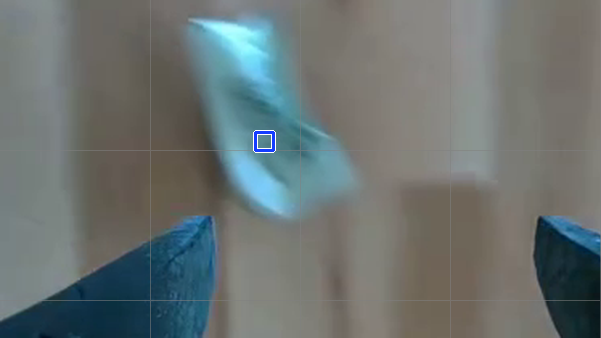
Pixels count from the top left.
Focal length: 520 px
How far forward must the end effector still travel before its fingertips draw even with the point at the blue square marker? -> 5.2 cm or so.
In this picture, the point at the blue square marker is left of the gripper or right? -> Confirmed: left.
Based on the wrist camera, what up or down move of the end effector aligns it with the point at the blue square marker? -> The point at the blue square marker is 0.2 cm up.
